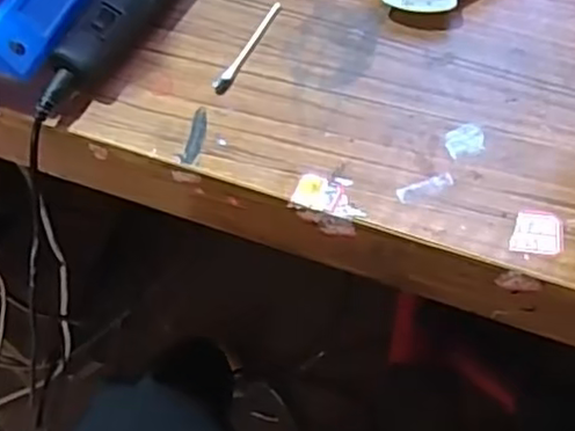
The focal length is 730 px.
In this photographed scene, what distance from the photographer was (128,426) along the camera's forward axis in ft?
1.553

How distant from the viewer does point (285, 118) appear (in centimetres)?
33.3

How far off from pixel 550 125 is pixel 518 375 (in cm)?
68.4

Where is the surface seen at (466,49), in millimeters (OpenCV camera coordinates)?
(86, -80, 347)

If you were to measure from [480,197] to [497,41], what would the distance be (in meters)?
0.088

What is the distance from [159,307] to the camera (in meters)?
1.073

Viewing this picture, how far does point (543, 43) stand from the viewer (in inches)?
13.63

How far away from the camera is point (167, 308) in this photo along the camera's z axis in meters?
1.072

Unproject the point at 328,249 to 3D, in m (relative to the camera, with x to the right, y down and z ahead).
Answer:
(0.019, 0.016, 0.337)

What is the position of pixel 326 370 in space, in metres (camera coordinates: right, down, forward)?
(0.054, 0.214, 1.014)

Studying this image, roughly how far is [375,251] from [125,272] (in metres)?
0.802

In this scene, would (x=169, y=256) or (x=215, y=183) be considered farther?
(x=169, y=256)

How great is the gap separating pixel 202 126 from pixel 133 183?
0.168 ft

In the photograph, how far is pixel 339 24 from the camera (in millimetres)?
359

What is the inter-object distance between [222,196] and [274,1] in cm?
10.9

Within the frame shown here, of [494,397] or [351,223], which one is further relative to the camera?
[494,397]

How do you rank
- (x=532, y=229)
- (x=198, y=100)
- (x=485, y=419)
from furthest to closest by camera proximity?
1. (x=485, y=419)
2. (x=198, y=100)
3. (x=532, y=229)

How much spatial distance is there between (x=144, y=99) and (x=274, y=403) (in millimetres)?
742

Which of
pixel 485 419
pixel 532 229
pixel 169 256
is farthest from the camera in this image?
pixel 169 256

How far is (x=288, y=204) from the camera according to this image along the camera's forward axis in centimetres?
31.6

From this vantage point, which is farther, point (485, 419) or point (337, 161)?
point (485, 419)

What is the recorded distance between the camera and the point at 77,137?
341 mm

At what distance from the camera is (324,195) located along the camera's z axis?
313mm
